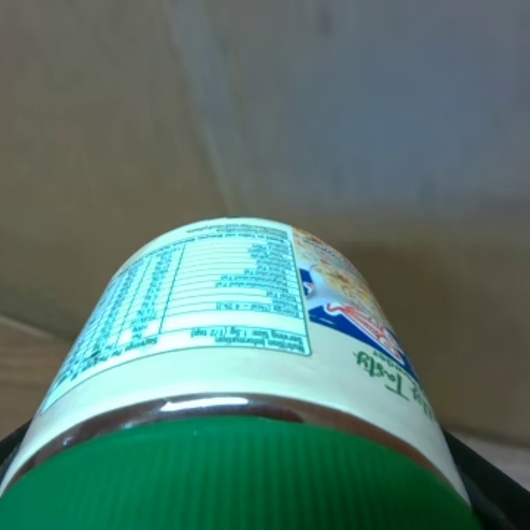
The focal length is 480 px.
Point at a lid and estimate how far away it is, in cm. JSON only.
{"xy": [231, 471], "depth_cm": 4.8}
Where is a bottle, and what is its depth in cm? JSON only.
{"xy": [234, 417], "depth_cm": 5.5}
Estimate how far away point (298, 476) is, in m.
0.049
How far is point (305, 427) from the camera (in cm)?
5.5
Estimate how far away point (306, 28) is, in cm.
12.9
